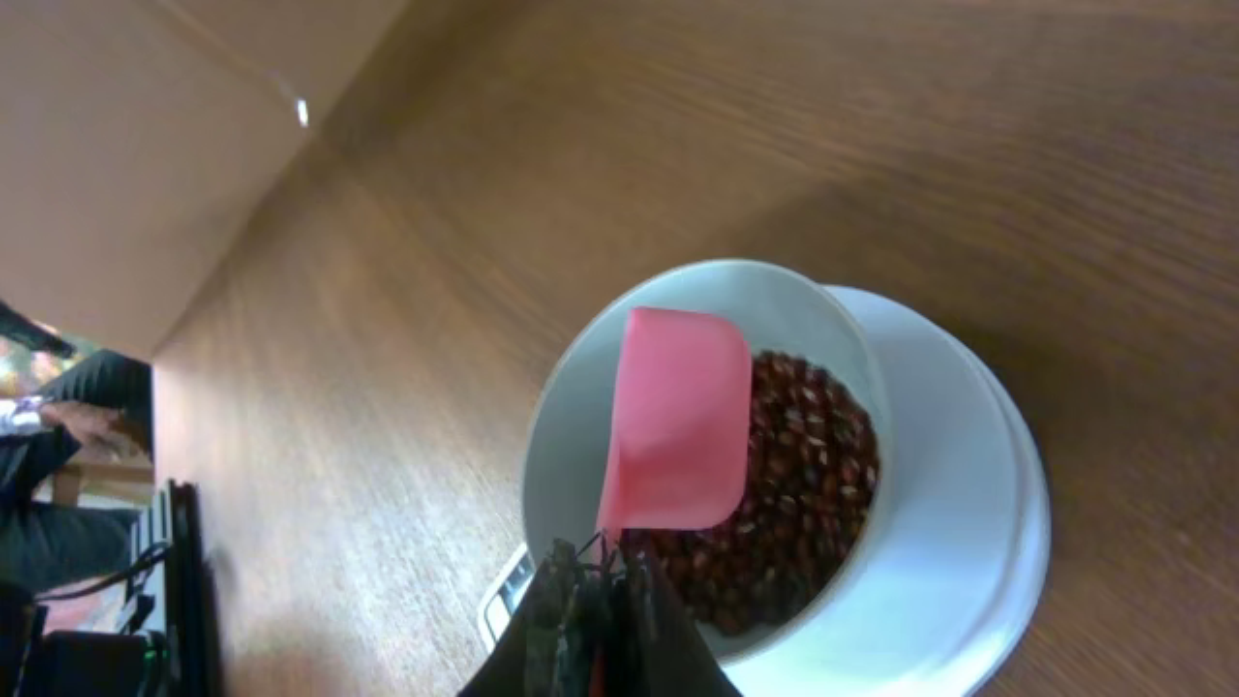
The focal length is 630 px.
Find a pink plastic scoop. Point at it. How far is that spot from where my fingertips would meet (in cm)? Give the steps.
Where the fingertips would meet: pixel (612, 578), depth ≈ 9.5 cm
Pink plastic scoop: pixel (678, 457), depth ≈ 11.0 cm
Forward = object depth − fingertip depth = 11.0 − 9.5 = 1.5 cm
Right of the fingertips ≈ 1.1 cm
Down from the fingertips ≈ -1.6 cm
Total distance = √(forward² + right² + down²) = √(1.5² + 1.1² + (-1.6)²) = 2.5 cm
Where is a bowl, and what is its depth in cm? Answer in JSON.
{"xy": [794, 320], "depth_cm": 19.6}
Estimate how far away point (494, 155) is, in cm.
50.0
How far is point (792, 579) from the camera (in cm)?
18.3
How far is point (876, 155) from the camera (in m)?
0.286
